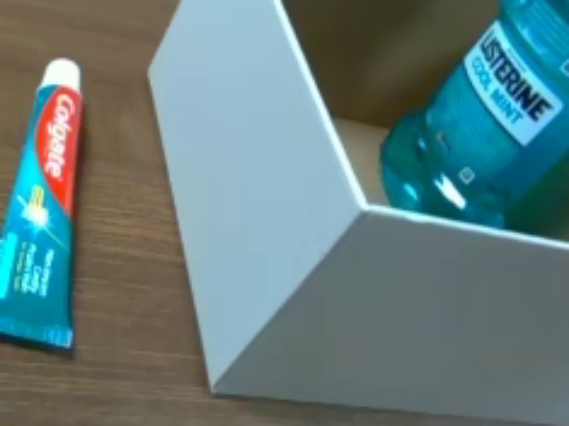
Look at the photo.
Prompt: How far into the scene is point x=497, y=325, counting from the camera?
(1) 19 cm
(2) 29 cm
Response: (2)

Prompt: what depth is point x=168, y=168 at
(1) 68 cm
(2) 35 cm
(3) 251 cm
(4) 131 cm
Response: (2)

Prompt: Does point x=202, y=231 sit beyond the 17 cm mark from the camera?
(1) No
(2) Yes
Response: (2)

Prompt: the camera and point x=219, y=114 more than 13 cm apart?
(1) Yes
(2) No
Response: (1)

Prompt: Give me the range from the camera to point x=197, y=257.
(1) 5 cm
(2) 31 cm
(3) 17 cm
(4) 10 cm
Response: (2)

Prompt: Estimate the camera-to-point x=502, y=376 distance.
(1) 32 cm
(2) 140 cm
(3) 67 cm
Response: (1)

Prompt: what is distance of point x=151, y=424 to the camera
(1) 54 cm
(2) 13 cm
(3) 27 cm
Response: (3)

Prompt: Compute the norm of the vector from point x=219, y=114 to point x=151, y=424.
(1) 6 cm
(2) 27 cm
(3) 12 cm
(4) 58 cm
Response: (3)

